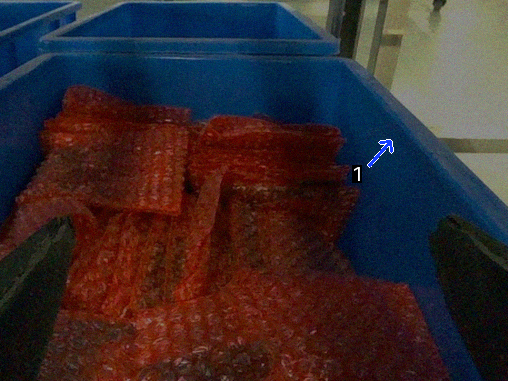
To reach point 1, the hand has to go right.
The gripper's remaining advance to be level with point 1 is 21.0 cm.
